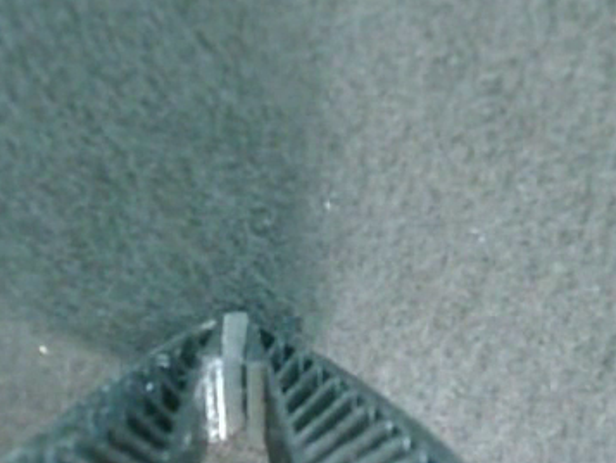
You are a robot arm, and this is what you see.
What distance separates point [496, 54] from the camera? It's roughly 136 millimeters from the lens.
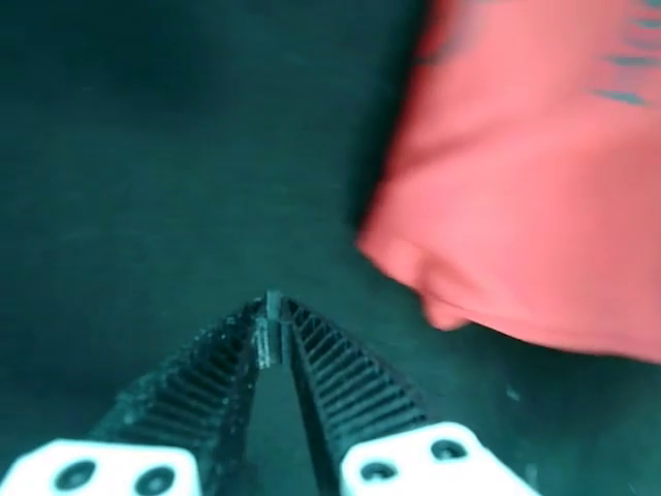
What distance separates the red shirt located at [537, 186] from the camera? It's roughly 197 millimeters from the lens.
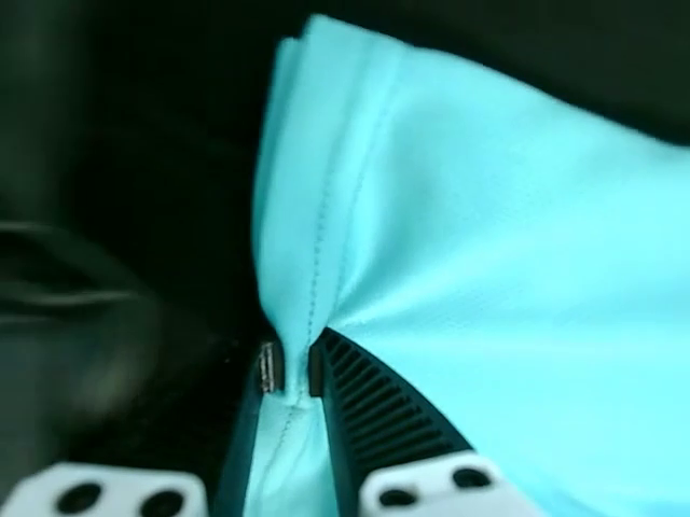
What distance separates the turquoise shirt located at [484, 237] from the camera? It's roughly 133 millimeters from the lens.
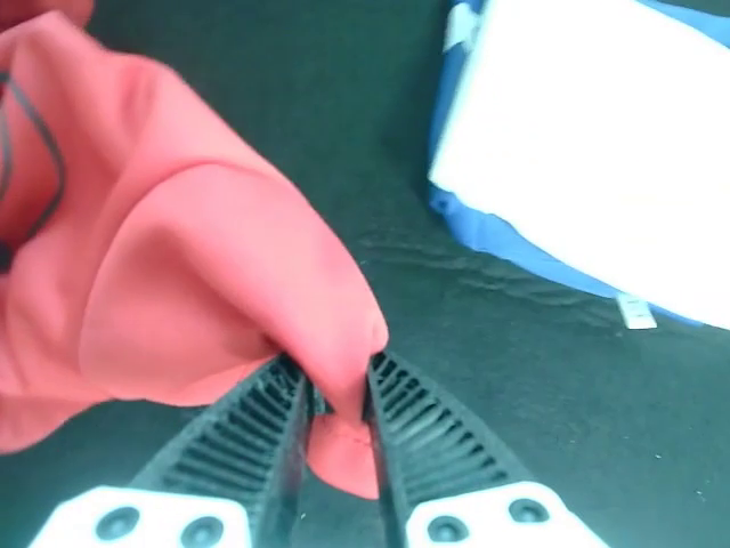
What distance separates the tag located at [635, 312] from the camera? It's roughly 273 millimeters from the lens.
